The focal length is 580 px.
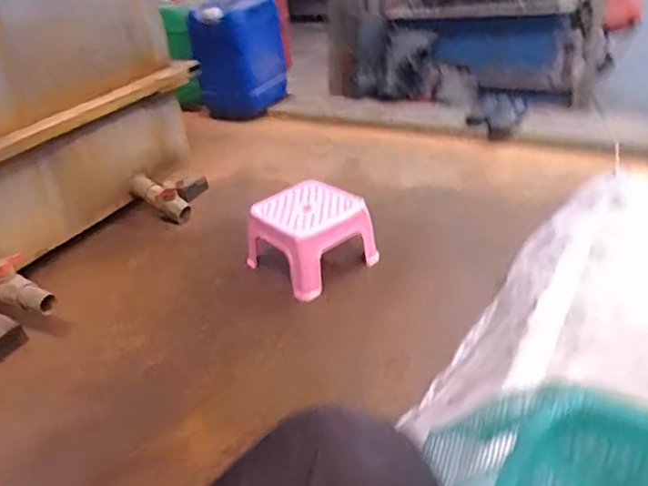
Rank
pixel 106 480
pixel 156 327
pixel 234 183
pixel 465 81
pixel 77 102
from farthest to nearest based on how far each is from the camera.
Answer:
1. pixel 465 81
2. pixel 234 183
3. pixel 77 102
4. pixel 156 327
5. pixel 106 480

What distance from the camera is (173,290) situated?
129.1 cm

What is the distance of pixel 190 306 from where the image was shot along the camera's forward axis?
1.25m

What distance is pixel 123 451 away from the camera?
0.97 meters

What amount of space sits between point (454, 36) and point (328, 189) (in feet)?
3.11

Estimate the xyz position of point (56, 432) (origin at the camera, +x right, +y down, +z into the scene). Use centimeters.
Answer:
(-47.8, 34.0, 100.6)

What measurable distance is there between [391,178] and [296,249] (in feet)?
2.37

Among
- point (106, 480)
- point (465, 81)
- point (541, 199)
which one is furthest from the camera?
point (465, 81)

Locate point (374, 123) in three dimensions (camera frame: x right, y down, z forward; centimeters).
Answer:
(17.3, -41.4, 201.9)

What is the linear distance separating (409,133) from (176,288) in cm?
100.7

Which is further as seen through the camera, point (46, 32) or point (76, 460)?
point (46, 32)

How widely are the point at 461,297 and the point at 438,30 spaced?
1039mm

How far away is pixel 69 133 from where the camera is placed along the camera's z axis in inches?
53.37

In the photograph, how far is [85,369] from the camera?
1153mm

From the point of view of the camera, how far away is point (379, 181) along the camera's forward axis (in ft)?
6.01

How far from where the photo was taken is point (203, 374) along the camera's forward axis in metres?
1.11

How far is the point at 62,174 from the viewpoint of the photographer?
1.42 metres

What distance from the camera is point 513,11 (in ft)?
6.32

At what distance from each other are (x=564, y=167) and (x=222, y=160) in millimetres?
999

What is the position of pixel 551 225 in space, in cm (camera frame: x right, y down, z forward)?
(44.1, -3.5, 115.9)

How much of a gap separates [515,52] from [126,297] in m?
1.45

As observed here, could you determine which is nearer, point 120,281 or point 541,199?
point 120,281

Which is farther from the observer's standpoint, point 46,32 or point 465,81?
point 465,81
